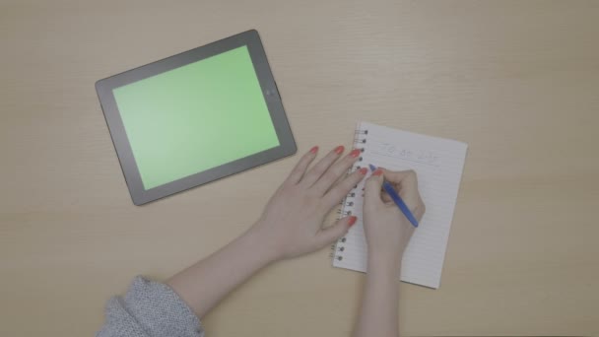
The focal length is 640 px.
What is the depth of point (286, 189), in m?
0.892
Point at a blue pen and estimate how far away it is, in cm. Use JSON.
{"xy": [397, 199], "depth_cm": 86.4}
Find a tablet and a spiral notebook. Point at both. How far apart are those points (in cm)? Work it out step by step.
Tablet: pixel (196, 117), depth ≈ 90.7 cm
Spiral notebook: pixel (431, 187), depth ≈ 88.9 cm
Gap in the image plane ≈ 34.5 cm
Depth gap = 90.7 − 88.9 = 1.8 cm
Total distance = √(gap in the image plane² + depth gap²) = √(34.5² + 1.8²) = 34.5 cm
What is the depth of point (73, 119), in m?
0.920
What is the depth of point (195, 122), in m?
0.907
